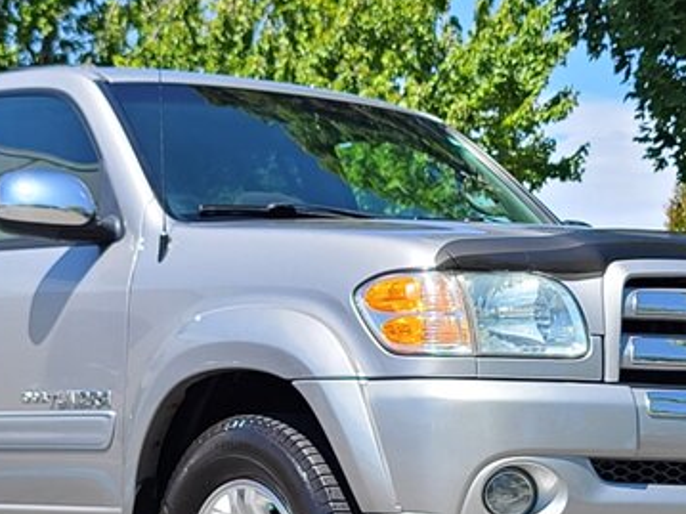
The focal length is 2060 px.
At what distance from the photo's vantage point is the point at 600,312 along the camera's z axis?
558 cm

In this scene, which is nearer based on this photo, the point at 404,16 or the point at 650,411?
the point at 650,411

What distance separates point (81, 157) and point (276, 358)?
4.63 feet

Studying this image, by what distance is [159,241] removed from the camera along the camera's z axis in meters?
6.27

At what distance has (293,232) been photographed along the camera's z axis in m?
5.89

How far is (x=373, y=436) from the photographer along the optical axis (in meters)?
5.47

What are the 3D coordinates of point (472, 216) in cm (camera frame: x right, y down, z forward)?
(44, -13, 697)

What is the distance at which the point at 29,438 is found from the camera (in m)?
6.52

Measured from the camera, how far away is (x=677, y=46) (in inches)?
856

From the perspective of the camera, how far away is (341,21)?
26.2 meters

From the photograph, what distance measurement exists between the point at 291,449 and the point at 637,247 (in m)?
1.11

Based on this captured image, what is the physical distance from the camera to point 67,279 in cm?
648

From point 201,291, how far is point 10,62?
25.0 metres

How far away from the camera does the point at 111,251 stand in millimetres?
6392

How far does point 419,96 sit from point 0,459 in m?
19.2

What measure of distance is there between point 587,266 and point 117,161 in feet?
5.61

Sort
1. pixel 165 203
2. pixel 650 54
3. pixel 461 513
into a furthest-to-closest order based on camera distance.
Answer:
1. pixel 650 54
2. pixel 165 203
3. pixel 461 513

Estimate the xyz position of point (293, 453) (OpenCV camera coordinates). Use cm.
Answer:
(-14, 54, 564)

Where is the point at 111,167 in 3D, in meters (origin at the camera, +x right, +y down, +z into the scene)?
(-0.74, -0.29, 6.59)

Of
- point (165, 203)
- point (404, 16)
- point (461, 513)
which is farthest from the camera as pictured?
point (404, 16)

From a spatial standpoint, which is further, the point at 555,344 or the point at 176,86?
the point at 176,86

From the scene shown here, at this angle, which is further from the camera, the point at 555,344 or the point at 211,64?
the point at 211,64

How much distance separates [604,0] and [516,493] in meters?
18.4
